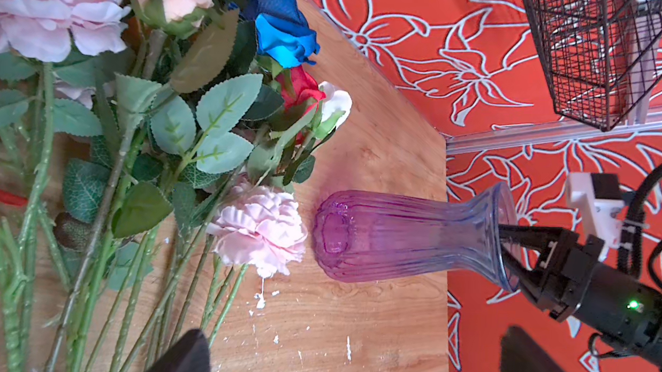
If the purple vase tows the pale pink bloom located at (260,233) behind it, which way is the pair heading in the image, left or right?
right

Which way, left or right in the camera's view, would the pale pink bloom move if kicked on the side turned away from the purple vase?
right

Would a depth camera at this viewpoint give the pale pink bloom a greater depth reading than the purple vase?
no

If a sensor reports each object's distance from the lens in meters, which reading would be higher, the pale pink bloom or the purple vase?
the purple vase

